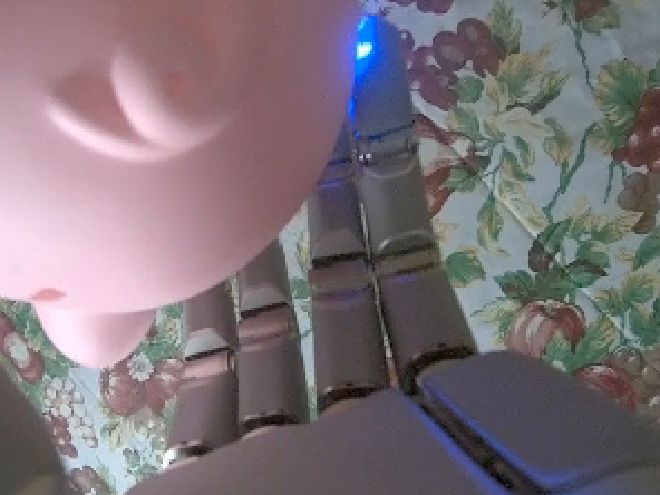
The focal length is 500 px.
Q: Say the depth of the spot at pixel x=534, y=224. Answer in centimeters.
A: ~49.5 cm
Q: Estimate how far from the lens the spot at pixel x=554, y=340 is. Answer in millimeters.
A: ~505 mm
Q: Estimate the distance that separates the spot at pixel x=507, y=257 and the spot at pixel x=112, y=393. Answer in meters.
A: ~0.442 m
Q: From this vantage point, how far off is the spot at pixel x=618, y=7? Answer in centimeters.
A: ~47.5 cm
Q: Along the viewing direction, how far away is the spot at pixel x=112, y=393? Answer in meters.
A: ~0.543 m
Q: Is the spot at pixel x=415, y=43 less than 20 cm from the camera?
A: No
